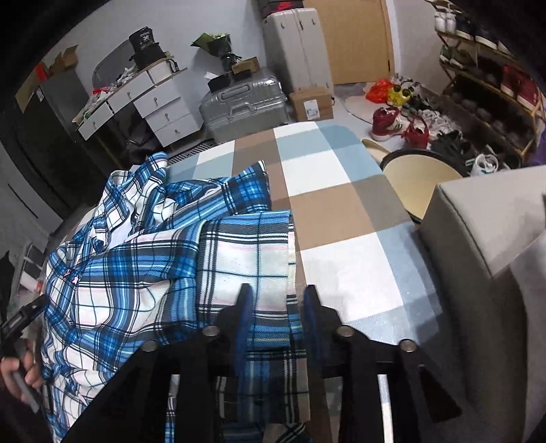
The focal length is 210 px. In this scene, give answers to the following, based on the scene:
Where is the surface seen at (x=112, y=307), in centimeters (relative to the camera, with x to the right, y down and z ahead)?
(-15.8, 6.8, 14.5)

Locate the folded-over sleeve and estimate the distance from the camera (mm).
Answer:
[253,252], 140 mm

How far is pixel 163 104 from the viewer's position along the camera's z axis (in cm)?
102.6

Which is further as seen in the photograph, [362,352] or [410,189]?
[410,189]

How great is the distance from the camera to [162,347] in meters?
0.067

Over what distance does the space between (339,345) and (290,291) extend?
62 mm

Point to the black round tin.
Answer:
(145, 43)

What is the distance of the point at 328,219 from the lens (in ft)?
0.570

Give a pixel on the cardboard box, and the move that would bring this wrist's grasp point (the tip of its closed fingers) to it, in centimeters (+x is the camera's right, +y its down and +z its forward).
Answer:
[312,104], offset (18.7, -77.1, 88.1)

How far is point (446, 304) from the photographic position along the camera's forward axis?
0.108 metres

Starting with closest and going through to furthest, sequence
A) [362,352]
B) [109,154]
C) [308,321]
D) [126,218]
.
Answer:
[362,352], [308,321], [126,218], [109,154]

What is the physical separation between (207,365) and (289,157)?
22.8 cm

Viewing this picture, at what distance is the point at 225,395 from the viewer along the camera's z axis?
0.095 metres

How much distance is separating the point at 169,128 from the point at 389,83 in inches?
63.53

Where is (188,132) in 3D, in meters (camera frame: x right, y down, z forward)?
(-0.635, -0.720, 1.251)

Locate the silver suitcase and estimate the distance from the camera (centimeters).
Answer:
(244,102), 95.8 centimeters

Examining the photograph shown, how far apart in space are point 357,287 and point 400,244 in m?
0.049

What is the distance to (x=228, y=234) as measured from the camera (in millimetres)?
145

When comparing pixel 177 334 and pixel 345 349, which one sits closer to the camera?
pixel 345 349

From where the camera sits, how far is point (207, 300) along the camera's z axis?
129mm

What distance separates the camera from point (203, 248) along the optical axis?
0.142 metres
